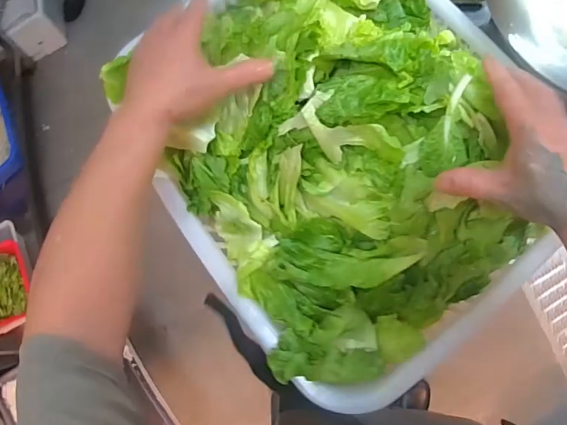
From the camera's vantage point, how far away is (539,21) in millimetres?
477

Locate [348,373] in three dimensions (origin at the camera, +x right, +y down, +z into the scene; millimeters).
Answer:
(54, 150, 398)

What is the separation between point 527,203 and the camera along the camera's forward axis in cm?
31.0

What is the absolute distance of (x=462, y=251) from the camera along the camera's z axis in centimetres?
40.5

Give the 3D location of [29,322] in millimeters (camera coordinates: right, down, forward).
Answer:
(-193, 87, 294)

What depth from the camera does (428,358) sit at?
39.3 centimetres

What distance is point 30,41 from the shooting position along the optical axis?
1652mm

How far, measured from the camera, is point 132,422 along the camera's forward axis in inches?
10.64

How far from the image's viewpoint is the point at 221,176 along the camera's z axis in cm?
46.6

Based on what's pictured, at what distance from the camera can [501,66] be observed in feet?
1.086

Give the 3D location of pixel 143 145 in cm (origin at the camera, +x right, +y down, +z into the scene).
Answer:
(-11.4, -5.0, 35.0)

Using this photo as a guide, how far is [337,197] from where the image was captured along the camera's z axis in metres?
0.432
